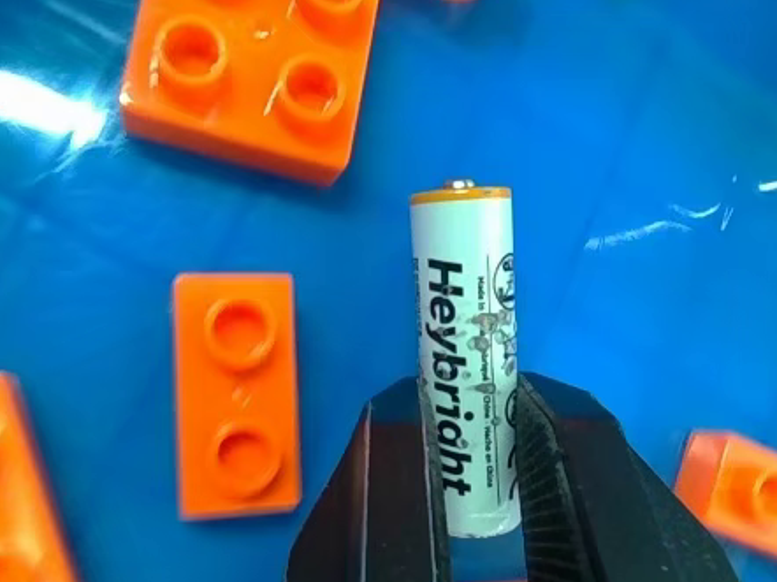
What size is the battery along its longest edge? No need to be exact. I'd put the battery at 5 cm.
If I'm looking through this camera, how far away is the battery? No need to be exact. The camera is 9 cm from the battery.
